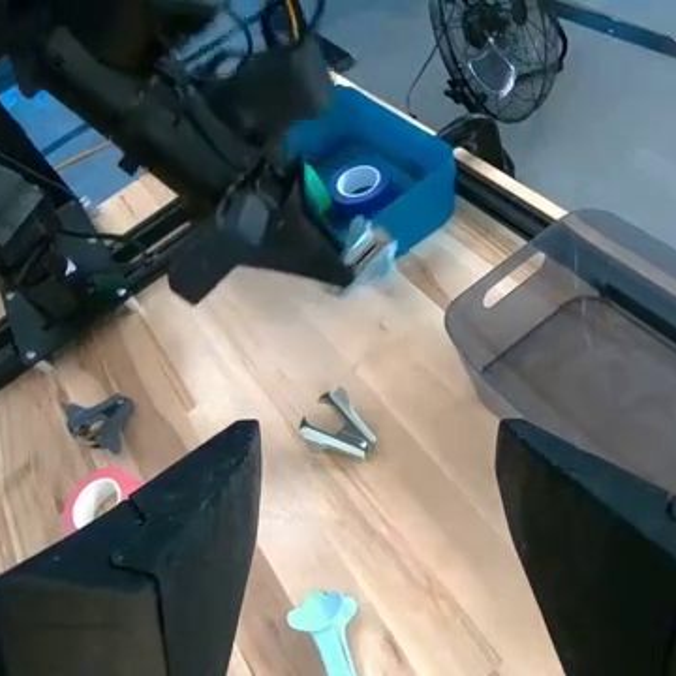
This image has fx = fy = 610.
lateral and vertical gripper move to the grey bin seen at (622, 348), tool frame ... right 19.7 cm, down 10.2 cm
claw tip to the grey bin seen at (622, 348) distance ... 38.1 cm
